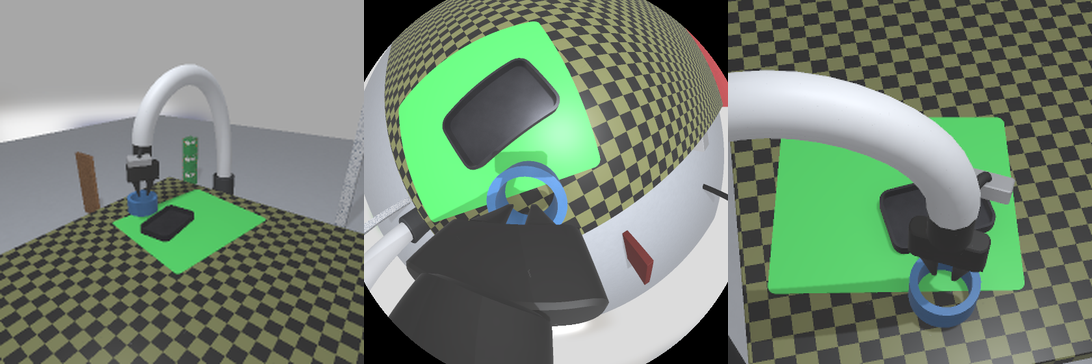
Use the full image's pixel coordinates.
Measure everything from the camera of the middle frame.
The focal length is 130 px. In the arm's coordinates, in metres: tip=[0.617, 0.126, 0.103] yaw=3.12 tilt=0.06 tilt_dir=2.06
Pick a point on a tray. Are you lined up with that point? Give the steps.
Tray: pixel (499, 111)
Spot straight below the gripper: (526, 191)
Error right in the image ≈ -0.037 m
Error up in the image ≈ 0.119 m
Image right, in the arm's axes = (cos(yaw), sin(yaw)) = (cos(3.12), sin(3.12)) = (-1.000, 0.022)
Image up, in the arm's axes = (-sin(yaw), cos(yaw)) = (-0.022, -1.000)
Move = error right × image right + error up × image up = -0.037 × (-1.000, 0.022) + 0.119 × (-0.022, -1.000) = (0.034, -0.120) m
Target = tip + move = (0.617, 0.126) + (0.034, -0.120) = (0.651, 0.006) m
Distance to move = √(0.034² + (-0.120)²) = 0.125 m
Lined up (within 0.02 m)? 0.125 ≥ 0.02, so no
